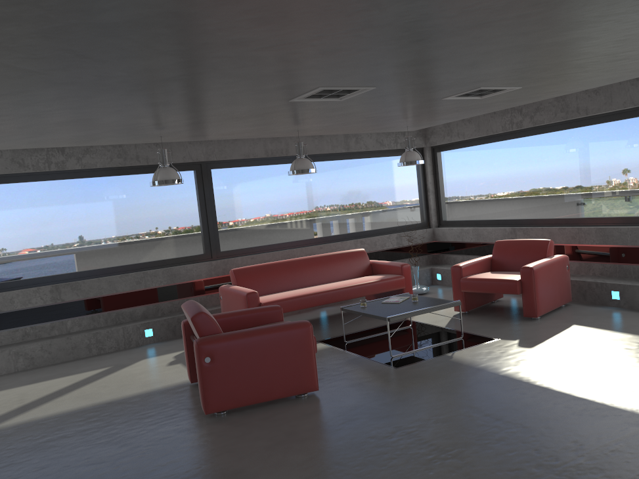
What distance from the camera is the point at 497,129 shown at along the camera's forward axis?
9.15m

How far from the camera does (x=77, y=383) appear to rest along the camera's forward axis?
6.35m

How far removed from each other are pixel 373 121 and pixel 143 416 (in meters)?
4.44

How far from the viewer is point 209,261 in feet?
28.6

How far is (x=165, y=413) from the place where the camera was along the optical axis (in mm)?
5113

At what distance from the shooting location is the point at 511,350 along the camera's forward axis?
5.94 metres

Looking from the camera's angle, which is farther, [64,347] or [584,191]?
[584,191]

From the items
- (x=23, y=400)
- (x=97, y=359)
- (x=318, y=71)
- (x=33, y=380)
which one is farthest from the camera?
(x=97, y=359)

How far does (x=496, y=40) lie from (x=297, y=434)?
311 centimetres

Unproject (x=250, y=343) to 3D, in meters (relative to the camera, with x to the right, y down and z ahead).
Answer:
(-0.59, 0.89, 4.95)

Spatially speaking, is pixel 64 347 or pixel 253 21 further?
pixel 64 347

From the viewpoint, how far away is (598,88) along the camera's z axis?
760 cm

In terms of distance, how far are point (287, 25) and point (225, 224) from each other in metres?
6.17

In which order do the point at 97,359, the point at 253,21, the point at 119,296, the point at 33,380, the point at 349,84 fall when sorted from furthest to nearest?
the point at 119,296
the point at 97,359
the point at 33,380
the point at 349,84
the point at 253,21

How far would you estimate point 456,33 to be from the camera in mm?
3481

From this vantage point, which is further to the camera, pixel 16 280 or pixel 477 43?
pixel 16 280

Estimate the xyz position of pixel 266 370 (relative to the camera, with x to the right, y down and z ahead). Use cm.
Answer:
(-46, 113, 501)

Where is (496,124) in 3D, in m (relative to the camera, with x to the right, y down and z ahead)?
(2.77, -1.80, 9.15)

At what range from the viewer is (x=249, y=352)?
495 centimetres

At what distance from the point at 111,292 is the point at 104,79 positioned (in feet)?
15.9

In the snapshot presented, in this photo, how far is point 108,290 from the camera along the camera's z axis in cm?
797

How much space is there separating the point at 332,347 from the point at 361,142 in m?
4.36

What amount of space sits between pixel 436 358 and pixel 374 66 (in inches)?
123
